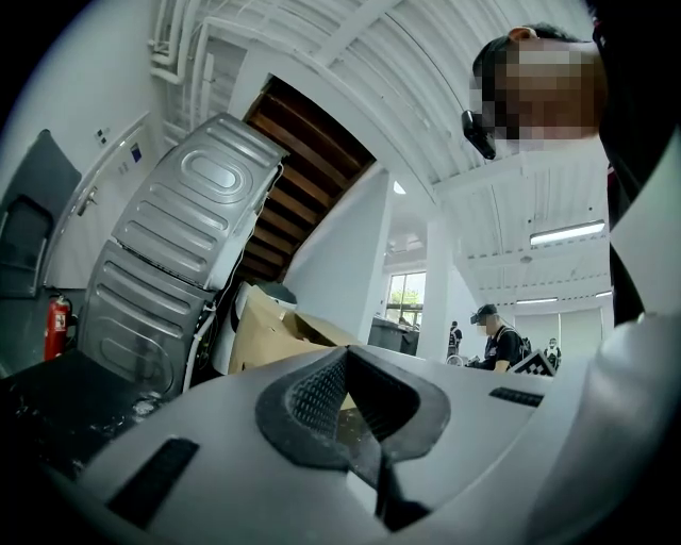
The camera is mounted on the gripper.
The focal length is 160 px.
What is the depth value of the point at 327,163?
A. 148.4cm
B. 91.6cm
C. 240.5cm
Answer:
A
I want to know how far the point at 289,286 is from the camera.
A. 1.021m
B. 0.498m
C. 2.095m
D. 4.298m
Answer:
C
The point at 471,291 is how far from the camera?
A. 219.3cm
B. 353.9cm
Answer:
B
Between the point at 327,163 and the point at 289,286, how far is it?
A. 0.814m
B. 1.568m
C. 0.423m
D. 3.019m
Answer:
B
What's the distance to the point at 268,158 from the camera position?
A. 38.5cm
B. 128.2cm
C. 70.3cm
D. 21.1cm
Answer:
C
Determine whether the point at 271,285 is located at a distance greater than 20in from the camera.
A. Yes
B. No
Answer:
A
